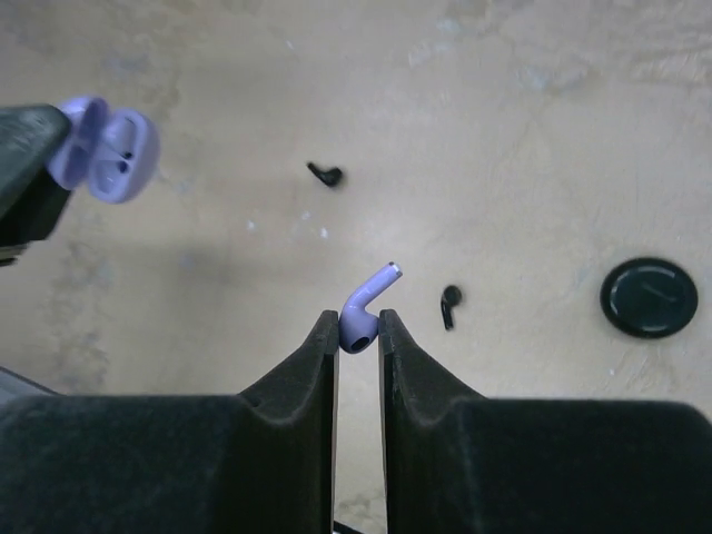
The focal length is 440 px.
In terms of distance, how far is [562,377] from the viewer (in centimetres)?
28.7

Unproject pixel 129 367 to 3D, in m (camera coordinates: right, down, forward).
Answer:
(-0.239, 0.097, 0.442)

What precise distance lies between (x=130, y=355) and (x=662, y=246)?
0.466 m

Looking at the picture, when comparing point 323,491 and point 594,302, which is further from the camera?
point 594,302

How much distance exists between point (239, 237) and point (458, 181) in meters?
0.193

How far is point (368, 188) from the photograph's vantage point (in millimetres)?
334

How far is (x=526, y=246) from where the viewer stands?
0.292 meters

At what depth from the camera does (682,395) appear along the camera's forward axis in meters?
0.261

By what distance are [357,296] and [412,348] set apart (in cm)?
4.3

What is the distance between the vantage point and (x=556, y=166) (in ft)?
0.929

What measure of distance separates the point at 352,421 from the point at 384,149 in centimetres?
21.3

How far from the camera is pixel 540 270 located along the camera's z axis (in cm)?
29.0

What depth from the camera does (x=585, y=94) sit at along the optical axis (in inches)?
10.83

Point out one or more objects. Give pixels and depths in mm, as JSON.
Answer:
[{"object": "black round disc", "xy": [649, 297], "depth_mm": 249}, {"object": "lavender earbud", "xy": [363, 315], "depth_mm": 144}]

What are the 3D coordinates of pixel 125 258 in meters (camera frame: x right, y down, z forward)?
(-0.240, -0.014, 0.437)

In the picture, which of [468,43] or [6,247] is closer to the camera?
[6,247]

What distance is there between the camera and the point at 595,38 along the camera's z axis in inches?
10.69

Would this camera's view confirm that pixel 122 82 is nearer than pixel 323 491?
No
